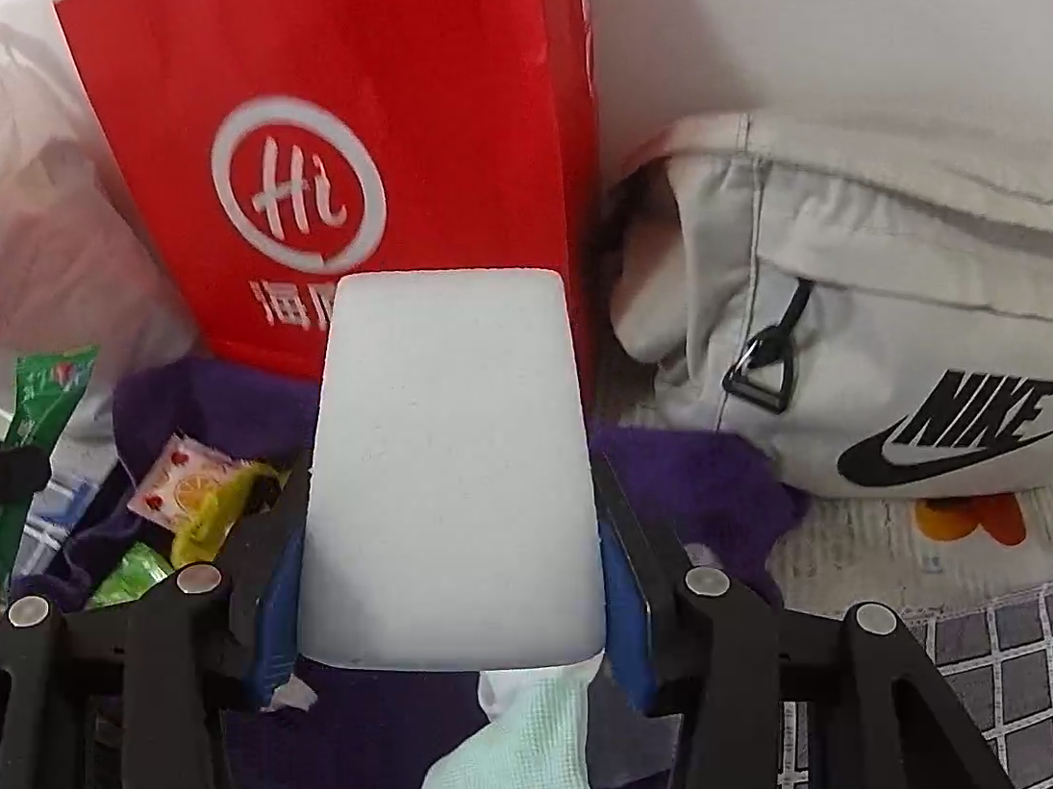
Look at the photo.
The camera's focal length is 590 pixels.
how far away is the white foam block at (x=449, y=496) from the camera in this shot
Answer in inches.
4.0 in

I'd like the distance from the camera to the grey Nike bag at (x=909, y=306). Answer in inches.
7.4 in

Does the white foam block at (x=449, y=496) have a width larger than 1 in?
yep

